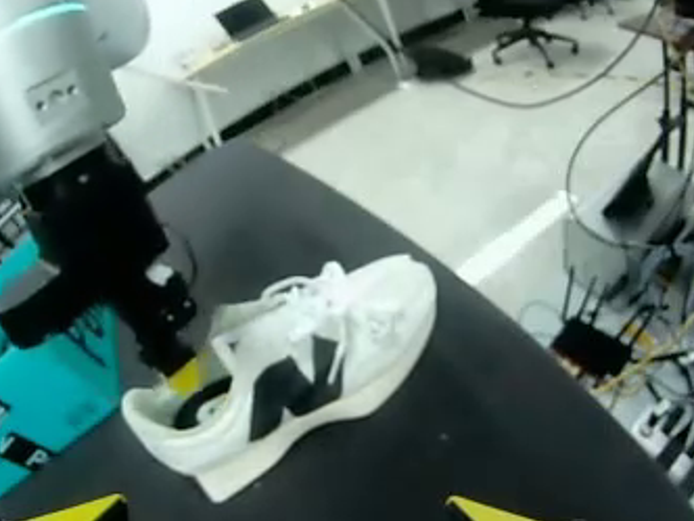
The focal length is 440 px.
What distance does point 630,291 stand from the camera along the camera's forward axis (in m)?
0.96

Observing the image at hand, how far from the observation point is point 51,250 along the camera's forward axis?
0.669ft

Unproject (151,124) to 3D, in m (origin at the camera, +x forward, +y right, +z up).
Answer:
(2.875, -1.362, 1.033)

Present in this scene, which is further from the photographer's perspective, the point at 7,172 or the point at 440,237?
the point at 440,237

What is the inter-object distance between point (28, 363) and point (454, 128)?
2269 mm

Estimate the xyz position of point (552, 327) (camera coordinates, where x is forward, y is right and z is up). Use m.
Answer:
(1.086, 0.556, -0.157)

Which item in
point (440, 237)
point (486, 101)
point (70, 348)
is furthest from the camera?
point (486, 101)

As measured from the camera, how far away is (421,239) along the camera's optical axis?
1722 millimetres

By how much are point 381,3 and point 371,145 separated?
1212 millimetres

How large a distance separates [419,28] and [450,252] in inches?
114.04

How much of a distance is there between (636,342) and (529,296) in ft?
1.16

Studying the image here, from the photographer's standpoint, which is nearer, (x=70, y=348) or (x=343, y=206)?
(x=70, y=348)

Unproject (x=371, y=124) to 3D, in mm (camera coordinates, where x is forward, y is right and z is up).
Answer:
(2642, 162, 841)

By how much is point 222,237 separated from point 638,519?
2.109 ft

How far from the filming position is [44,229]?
0.20 m

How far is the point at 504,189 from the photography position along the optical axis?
1.77m

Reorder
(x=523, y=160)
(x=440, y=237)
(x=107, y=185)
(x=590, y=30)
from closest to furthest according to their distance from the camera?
(x=107, y=185) → (x=440, y=237) → (x=523, y=160) → (x=590, y=30)

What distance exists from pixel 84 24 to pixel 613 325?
120.6 centimetres

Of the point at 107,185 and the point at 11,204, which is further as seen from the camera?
the point at 11,204

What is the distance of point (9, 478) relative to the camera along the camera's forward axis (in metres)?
0.42

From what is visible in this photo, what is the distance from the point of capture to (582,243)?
3.303 feet

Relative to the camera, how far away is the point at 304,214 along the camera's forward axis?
63.4 centimetres

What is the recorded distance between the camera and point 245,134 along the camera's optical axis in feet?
10.87
